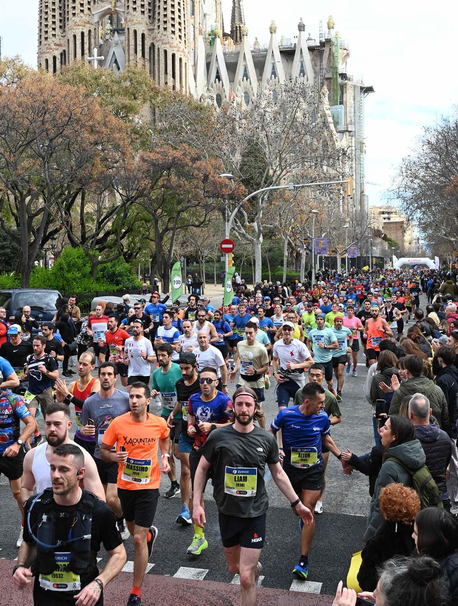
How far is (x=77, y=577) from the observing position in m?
3.50

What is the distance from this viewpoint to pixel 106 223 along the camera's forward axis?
3756 centimetres

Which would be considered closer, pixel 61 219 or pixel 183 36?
pixel 61 219

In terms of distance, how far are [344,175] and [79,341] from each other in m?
25.2

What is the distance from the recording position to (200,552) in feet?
19.4

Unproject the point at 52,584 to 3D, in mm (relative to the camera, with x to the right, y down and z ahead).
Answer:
(-921, 1473, 3498)

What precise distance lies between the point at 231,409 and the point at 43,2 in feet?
258

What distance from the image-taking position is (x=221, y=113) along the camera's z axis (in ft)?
123

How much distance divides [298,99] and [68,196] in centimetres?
1240

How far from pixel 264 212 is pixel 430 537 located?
47490 millimetres

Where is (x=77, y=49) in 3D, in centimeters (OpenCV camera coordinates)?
(-1647, -2752, 7262)

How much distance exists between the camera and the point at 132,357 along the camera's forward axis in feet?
34.7

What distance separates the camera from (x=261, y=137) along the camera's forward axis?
3672 cm

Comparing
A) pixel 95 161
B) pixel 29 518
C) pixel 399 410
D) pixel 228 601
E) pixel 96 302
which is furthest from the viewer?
pixel 95 161

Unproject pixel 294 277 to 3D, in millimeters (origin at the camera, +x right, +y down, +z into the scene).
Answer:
(7002, -2679, 71125)

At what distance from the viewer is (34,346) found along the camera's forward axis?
8.81m

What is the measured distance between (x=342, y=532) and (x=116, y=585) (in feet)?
7.28

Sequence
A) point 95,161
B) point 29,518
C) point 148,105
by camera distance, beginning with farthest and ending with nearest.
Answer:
point 148,105, point 95,161, point 29,518

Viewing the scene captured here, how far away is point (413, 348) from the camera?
847 centimetres

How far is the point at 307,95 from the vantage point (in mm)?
33875

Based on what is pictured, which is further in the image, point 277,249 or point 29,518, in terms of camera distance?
point 277,249

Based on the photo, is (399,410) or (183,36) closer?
(399,410)

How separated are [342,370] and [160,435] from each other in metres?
7.73
